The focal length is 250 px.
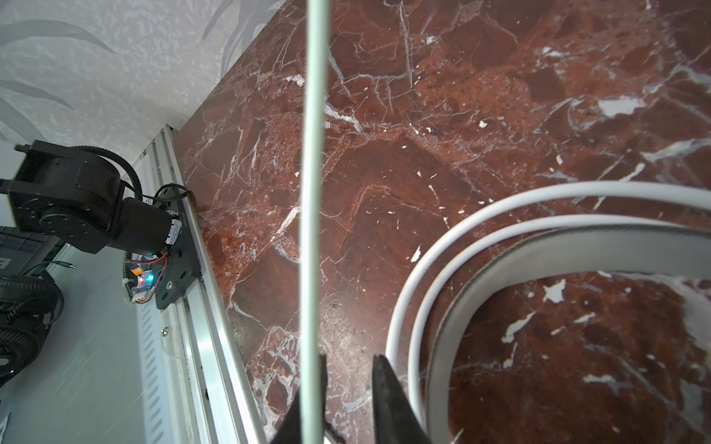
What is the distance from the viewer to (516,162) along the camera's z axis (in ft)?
0.594

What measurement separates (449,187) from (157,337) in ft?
1.186

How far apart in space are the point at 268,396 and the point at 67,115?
0.619m

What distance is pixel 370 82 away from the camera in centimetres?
28.6

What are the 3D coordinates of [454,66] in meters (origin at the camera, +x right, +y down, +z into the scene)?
(0.103, -0.140, 0.237)

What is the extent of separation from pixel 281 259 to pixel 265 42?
40.9 centimetres

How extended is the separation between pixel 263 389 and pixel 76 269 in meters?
0.554

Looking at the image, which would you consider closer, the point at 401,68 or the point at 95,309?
the point at 401,68

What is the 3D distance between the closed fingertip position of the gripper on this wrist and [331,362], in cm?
11.2

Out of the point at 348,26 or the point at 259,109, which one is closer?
the point at 348,26

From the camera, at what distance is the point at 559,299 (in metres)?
0.144

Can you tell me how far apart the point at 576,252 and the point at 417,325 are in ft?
0.312

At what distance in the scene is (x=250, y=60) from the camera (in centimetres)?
46.4

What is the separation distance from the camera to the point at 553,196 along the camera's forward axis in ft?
0.524

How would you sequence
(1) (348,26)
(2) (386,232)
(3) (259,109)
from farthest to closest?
(3) (259,109) → (1) (348,26) → (2) (386,232)

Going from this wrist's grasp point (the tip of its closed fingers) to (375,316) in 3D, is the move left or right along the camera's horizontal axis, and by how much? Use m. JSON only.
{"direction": "right", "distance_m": 0.023}

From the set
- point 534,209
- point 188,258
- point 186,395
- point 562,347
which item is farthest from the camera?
point 188,258

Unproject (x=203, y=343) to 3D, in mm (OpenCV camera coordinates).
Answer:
(-151, 119, 266)

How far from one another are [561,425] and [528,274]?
0.071 meters

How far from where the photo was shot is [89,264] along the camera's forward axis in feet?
1.576

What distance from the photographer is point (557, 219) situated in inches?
6.05

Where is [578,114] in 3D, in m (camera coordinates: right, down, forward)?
(0.161, -0.071, 0.173)

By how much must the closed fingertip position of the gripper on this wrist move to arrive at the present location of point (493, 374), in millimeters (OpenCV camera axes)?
(87, 32, 52)

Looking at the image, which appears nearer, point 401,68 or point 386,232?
point 386,232

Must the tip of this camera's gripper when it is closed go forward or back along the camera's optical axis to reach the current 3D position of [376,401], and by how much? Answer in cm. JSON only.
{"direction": "back", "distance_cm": 2.1}

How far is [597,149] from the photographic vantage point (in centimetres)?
16.1

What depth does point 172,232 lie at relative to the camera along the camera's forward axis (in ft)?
1.115
